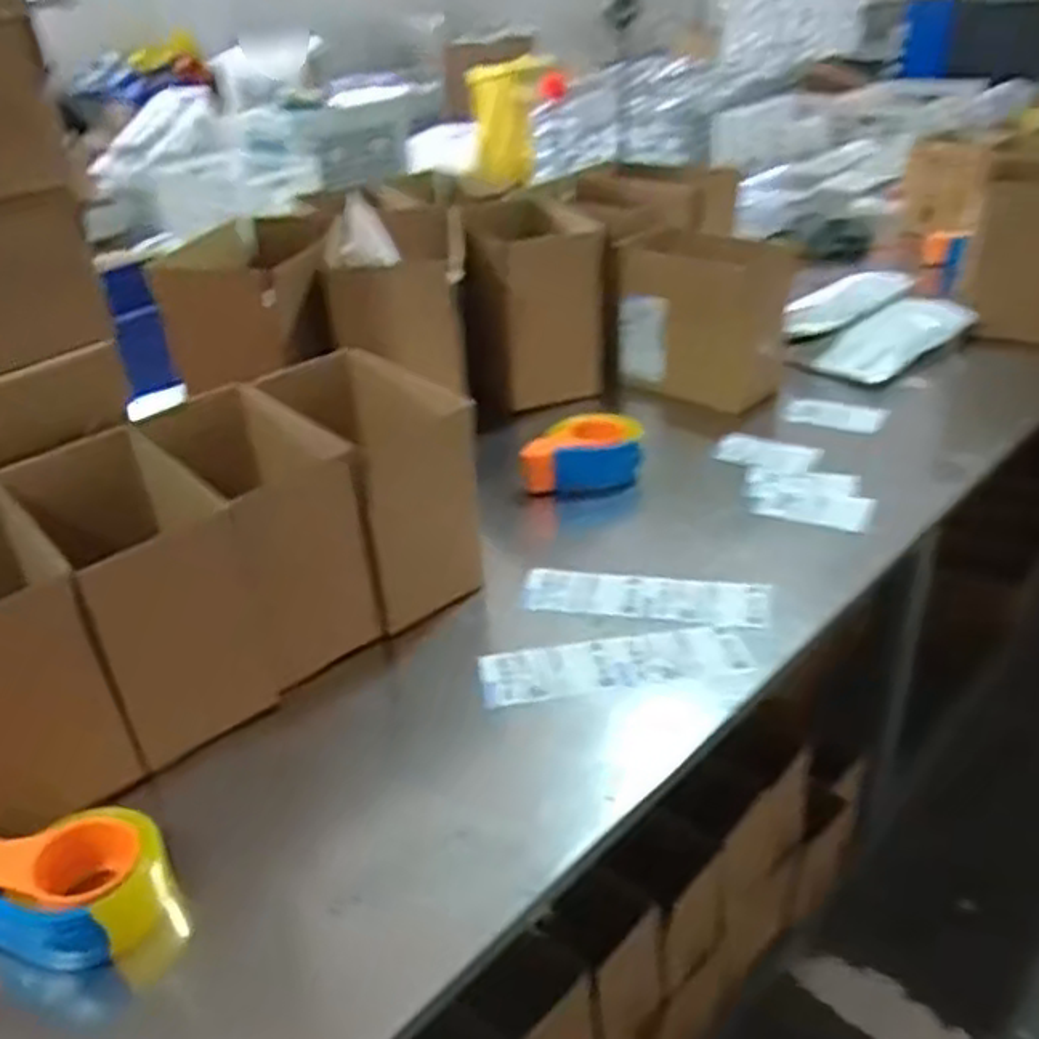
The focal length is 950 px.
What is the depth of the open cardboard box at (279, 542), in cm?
97.4
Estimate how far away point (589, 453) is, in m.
1.215
